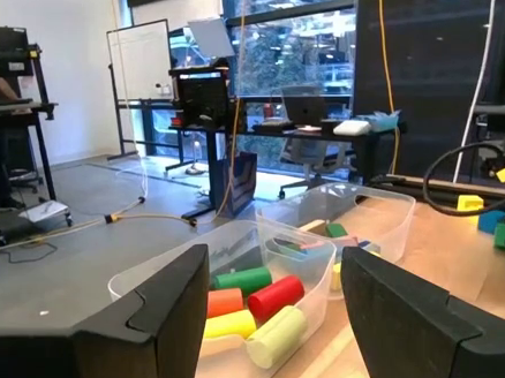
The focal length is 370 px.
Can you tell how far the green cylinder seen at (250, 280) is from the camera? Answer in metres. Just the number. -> 0.410
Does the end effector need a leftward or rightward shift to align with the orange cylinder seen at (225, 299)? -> left
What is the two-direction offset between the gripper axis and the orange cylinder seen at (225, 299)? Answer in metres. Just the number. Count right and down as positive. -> [-0.018, 0.169]
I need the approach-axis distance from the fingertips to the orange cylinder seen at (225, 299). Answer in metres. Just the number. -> 0.226
